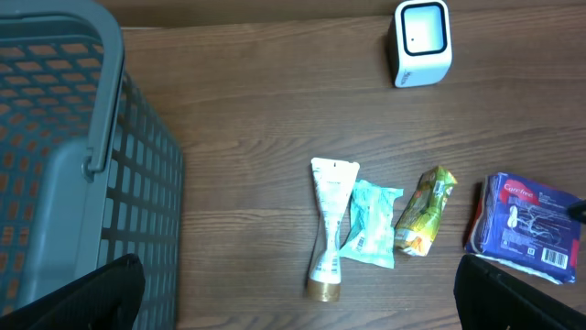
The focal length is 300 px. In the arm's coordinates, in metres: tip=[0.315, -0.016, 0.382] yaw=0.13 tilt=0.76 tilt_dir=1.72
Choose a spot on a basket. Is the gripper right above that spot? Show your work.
Basket: pixel (92, 156)
Where the gripper would land: (297, 260)
Gap right in the image ~ -0.158 m
Gap up in the image ~ 0.077 m
Image right, in the arm's axes = (cos(yaw), sin(yaw)) = (cos(0.13), sin(0.13)) = (0.992, 0.130)
Image up, in the arm's axes = (-sin(yaw), cos(yaw)) = (-0.130, 0.992)
Move = gap right * image right + gap up * image up = -0.158 * (0.992, 0.130) + 0.077 * (-0.130, 0.992) = (-0.167, 0.056) m
Goal = tip + move = (0.315, -0.016) + (-0.167, 0.056) = (0.148, 0.040) m
Length of the move = sqrt((-0.167)**2 + 0.056**2) = 0.176 m
Lined up (within 0.02 m)? 0.176 >= 0.02, so no
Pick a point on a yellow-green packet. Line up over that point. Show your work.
Yellow-green packet: pixel (417, 225)
Where the gripper would land: (297, 260)
Gap right in the image ~ 0.172 m
Gap up in the image ~ 0.050 m
Image right, in the arm's axes = (cos(yaw), sin(yaw)) = (cos(0.13), sin(0.13)) = (0.992, 0.130)
Image up, in the arm's axes = (-sin(yaw), cos(yaw)) = (-0.130, 0.992)
Move = gap right * image right + gap up * image up = 0.172 * (0.992, 0.130) + 0.050 * (-0.130, 0.992) = (0.164, 0.072) m
Goal = tip + move = (0.315, -0.016) + (0.164, 0.072) = (0.479, 0.056) m
Length of the move = sqrt(0.164**2 + 0.072**2) = 0.179 m
Already lined up (within 0.02 m)? 0.179 >= 0.02, so no
